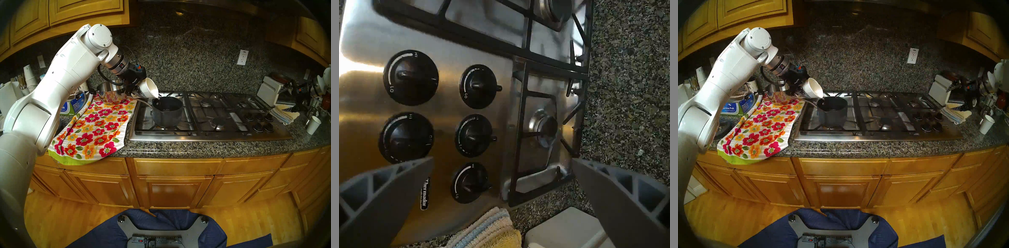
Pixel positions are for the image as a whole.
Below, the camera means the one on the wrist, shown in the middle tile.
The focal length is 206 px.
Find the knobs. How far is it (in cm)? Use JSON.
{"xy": [474, 137], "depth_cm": 30.8}
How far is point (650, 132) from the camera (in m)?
0.455
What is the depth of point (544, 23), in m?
0.393
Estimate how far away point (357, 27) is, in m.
0.203
